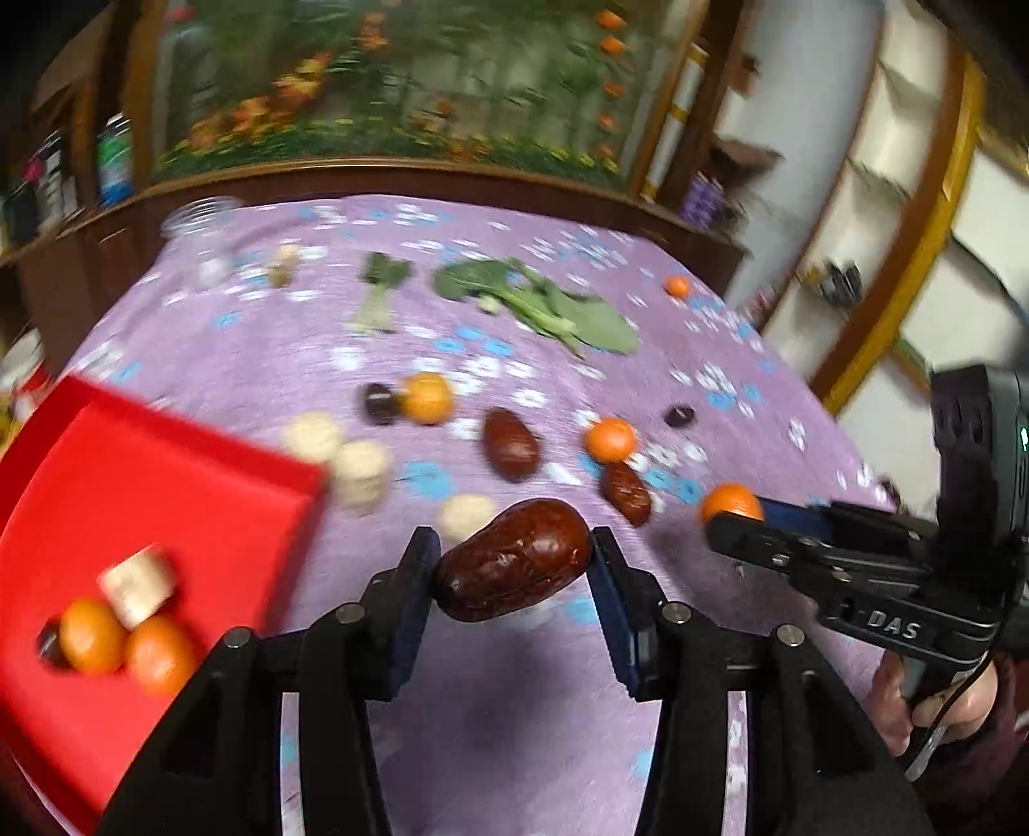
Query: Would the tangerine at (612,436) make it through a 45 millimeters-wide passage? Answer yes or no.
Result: yes
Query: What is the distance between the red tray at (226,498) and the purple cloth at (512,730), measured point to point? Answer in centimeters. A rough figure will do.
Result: They're about 18 centimeters apart.
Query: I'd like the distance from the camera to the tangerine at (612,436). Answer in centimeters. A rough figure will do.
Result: Estimated at 24 centimeters.
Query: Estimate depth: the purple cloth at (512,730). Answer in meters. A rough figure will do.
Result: About 0.13 meters.
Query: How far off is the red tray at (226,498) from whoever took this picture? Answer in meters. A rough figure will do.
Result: I'd say 0.17 meters.
